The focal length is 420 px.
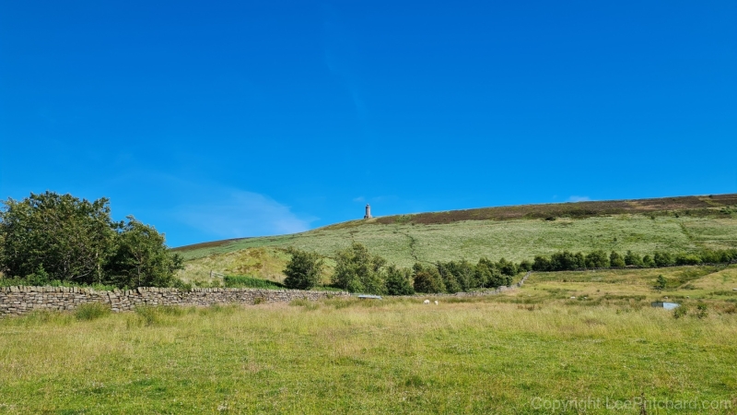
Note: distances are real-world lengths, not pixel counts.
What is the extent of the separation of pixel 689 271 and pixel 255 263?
50658mm

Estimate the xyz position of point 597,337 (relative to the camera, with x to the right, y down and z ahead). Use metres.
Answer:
(7.52, 4.25, 13.93)

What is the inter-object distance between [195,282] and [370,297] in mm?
14730

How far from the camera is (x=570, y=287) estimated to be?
44812 millimetres

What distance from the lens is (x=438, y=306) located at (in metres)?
26.5

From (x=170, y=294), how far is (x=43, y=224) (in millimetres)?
10936

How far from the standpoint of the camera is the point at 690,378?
884 cm

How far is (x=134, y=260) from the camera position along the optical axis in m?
27.2

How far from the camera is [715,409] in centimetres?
693

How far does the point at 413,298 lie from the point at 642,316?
57.6 ft

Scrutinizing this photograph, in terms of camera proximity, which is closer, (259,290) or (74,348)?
(74,348)

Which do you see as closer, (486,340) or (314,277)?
(486,340)

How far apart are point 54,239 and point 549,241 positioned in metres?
74.3

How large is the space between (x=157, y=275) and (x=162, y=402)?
2286 centimetres

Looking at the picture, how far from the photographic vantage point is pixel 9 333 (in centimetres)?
1405

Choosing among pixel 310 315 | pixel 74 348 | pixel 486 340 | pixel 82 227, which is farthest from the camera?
pixel 82 227

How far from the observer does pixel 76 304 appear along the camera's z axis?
19.3 meters

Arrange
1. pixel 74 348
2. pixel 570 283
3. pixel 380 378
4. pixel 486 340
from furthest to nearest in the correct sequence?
pixel 570 283, pixel 486 340, pixel 74 348, pixel 380 378

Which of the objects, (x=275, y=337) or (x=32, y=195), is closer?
(x=275, y=337)

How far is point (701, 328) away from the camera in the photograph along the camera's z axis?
14.5 metres

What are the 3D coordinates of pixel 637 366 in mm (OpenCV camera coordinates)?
(6273, 3712, 9906)

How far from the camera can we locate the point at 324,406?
24.0 ft

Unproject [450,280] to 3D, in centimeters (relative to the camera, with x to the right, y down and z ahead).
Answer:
(908, 807, 4672)
